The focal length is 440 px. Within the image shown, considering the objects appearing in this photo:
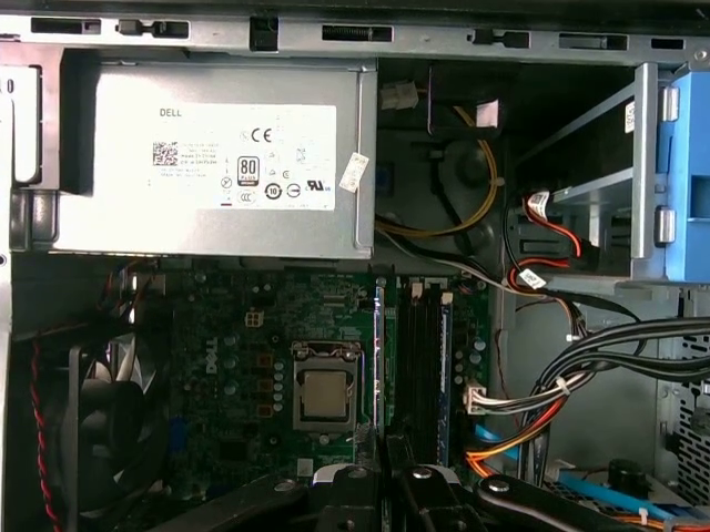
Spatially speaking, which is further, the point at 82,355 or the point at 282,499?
the point at 82,355

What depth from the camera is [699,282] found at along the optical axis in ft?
0.55

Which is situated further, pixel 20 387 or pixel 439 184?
pixel 439 184

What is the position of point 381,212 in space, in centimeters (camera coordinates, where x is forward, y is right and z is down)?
(32.9, 2.1, -4.5)

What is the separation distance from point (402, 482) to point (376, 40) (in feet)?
0.50

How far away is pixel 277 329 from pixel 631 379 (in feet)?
0.91

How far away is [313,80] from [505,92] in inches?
3.09

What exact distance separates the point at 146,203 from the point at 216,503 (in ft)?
0.41

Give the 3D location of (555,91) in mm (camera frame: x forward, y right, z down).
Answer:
(209, 97, -87)

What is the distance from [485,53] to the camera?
0.17 meters

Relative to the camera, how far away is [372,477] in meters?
0.10

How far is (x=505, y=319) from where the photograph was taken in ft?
1.07

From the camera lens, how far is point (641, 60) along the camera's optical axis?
170 mm

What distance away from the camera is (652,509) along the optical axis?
27.2 centimetres

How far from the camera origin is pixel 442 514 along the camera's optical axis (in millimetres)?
85

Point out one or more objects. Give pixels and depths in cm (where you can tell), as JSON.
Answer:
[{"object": "grey power supply", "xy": [212, 154], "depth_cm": 17.7}, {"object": "stick", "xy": [379, 354]}]

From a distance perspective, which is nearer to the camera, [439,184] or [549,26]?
[549,26]

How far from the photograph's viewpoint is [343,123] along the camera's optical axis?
0.582 feet
